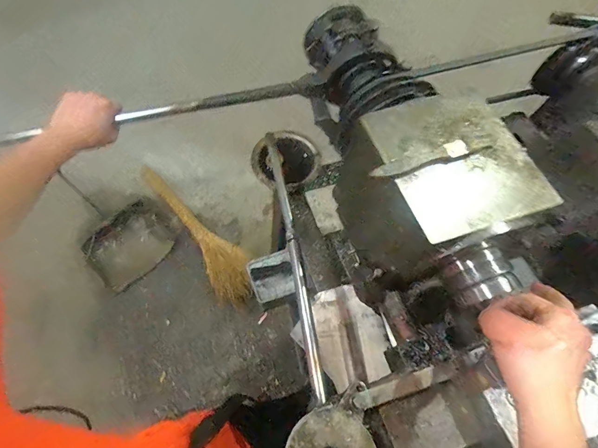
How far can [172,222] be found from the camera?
1396 millimetres

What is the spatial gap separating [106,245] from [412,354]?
1228mm

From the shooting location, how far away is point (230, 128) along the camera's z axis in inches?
59.75

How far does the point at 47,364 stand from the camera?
1119mm

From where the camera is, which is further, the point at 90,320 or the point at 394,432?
the point at 90,320

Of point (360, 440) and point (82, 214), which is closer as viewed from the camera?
point (360, 440)

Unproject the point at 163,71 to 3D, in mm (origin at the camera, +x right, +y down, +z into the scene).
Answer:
(-311, -350, 777)

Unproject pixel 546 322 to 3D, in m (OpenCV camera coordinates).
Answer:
(0.215, 0.086, 0.331)

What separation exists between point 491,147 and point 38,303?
1356 mm

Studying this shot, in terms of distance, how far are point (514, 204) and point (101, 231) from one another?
133.7cm

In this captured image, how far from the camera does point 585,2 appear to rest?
0.79 meters

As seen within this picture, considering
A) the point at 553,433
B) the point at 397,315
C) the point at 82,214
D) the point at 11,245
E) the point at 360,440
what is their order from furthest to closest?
the point at 82,214, the point at 11,245, the point at 397,315, the point at 360,440, the point at 553,433

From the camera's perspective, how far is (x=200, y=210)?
150.4 cm

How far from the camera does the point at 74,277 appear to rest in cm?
118.9

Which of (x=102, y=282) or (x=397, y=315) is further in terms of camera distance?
(x=102, y=282)

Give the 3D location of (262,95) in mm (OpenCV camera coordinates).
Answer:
(-58, -199, 542)

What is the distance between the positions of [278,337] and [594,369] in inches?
39.34

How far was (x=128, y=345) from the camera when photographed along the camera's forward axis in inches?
48.04

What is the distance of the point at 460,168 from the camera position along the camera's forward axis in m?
0.41

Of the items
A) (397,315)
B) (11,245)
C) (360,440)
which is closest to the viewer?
(360,440)

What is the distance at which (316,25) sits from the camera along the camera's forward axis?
552mm

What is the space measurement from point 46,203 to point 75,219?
12.1cm

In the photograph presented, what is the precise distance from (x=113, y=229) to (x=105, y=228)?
1.06 inches
